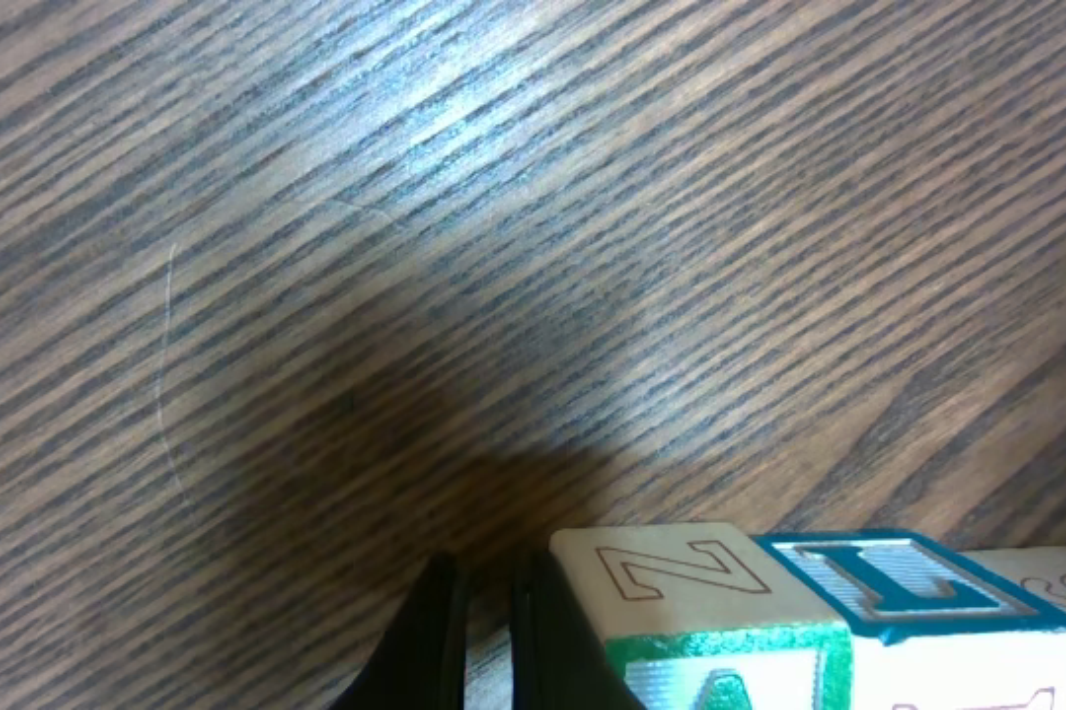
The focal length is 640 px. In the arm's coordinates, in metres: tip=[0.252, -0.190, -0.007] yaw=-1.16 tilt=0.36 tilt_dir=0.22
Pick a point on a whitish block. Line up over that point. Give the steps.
Whitish block: pixel (723, 639)
Going straight down, the gripper lands at: (474, 572)
Error right in the image ≈ 0.026 m
Error up in the image ≈ 0.005 m (measured parallel to the ground, though from here the point appears below the landing spot)
Image right, in the arm's axes = (cos(yaw), sin(yaw)) = (cos(-1.16), sin(-1.16)) = (0.399, -0.917)
Image up, in the arm's axes = (-sin(yaw), cos(yaw)) = (0.917, 0.399)
Move = error right × image right + error up × image up = 0.026 × (0.399, -0.917) + 0.005 × (0.917, 0.399) = (0.015, -0.022) m
Target = tip + move = (0.252, -0.190) + (0.015, -0.022) = (0.267, -0.212) m
Length of the move = √(0.015² + (-0.022)²) = 0.027 m
Lined up before moving (within 0.02 m)? 0.027 ≥ 0.02, so no
